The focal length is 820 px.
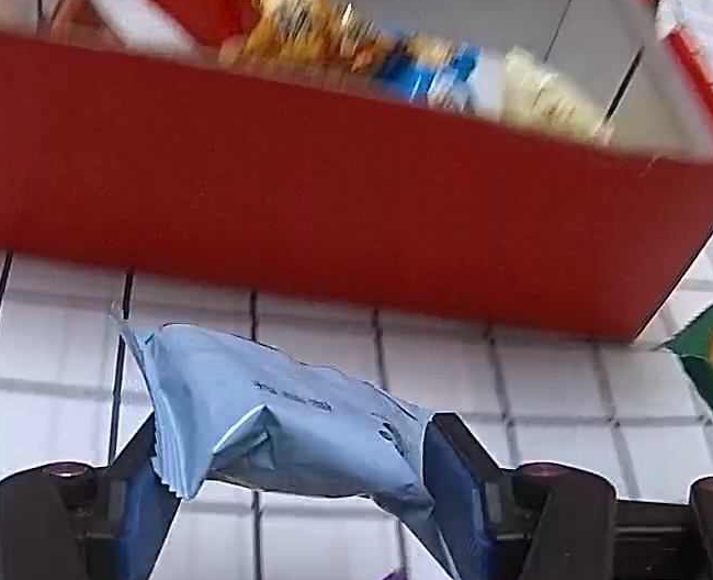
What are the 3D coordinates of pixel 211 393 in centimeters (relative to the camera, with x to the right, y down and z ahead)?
(-2.4, 1.8, 13.7)

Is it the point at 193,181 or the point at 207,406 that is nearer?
the point at 207,406

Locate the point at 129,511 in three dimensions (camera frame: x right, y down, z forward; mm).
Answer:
(-29, 29, 102)

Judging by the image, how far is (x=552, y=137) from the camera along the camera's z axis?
24.4 cm

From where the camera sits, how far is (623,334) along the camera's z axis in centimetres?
33.9

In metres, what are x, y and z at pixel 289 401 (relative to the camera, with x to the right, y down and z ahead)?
(-0.011, 0.019, 0.141)

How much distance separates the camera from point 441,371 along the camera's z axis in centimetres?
31.1

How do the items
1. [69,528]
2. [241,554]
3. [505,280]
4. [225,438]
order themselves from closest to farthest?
[69,528] < [225,438] < [241,554] < [505,280]

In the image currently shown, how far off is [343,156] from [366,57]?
13.5cm

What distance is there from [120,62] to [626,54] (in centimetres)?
24.4

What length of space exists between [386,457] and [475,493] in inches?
1.35

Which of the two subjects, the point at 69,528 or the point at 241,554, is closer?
the point at 69,528

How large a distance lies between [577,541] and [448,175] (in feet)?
0.607

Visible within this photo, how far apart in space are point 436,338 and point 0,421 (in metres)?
0.165

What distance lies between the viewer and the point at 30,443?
9.88 inches

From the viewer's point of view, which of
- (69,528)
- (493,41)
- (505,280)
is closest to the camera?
(69,528)

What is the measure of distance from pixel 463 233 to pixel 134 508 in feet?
0.647

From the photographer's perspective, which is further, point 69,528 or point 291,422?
point 291,422

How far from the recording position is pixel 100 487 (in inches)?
4.10

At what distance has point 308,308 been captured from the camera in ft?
1.034

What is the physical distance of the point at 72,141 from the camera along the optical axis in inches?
9.79

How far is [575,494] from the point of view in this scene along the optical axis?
97 mm

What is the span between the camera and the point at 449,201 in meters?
0.270
